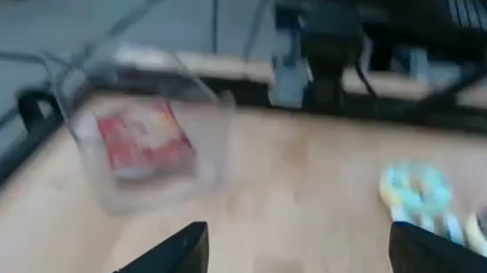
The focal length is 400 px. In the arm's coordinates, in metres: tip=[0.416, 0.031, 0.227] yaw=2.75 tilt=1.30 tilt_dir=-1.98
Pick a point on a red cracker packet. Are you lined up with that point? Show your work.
Red cracker packet: pixel (149, 146)
Going straight down, the gripper lands: below the picture
Error right in the picture ≈ -0.129 m
Error up in the picture ≈ 0.303 m
Picture right, in the arm's axes = (cos(yaw), sin(yaw)) = (cos(2.75), sin(2.75)) = (-0.924, 0.382)
Picture up, in the arm's axes = (-sin(yaw), cos(yaw)) = (-0.382, -0.924)
Move = error right * picture right + error up * picture up = -0.129 * (-0.924, 0.382) + 0.303 * (-0.382, -0.924) = (0.003, -0.329) m
New position = tip + move = (0.416, 0.031) + (0.003, -0.329) = (0.419, -0.298) m
Distance to move = sqrt(0.003^2 + (-0.329)^2) = 0.329 m
Lined up (within 0.02 m)? 0.329 >= 0.02, so no
